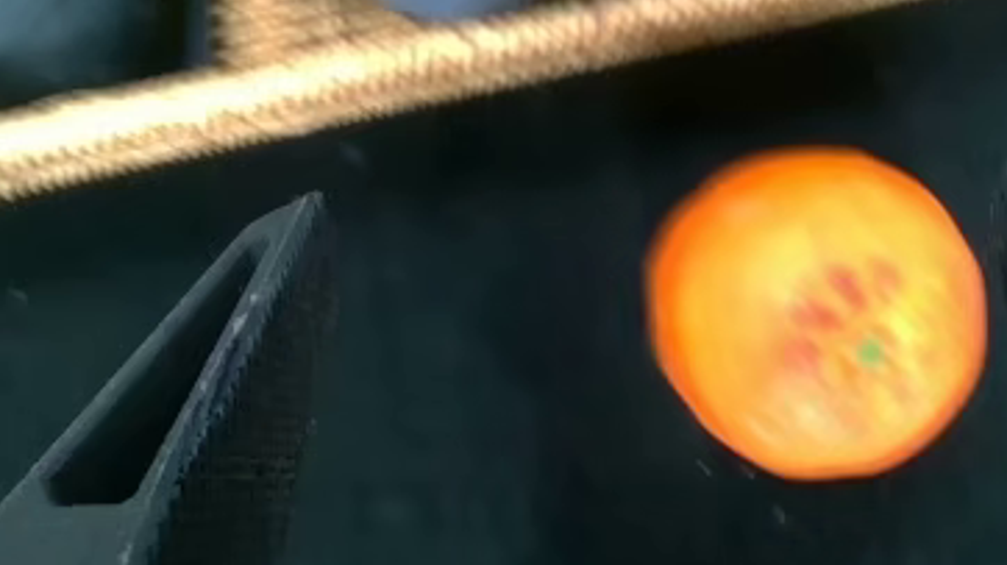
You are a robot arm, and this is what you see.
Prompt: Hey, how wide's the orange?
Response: Around 6.5 cm.

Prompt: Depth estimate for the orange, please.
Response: Around 16.8 cm.

